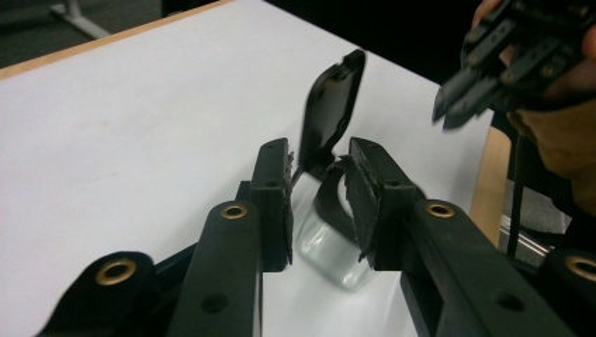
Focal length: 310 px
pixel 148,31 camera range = 44cm
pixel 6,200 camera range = 24cm
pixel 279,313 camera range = 24cm
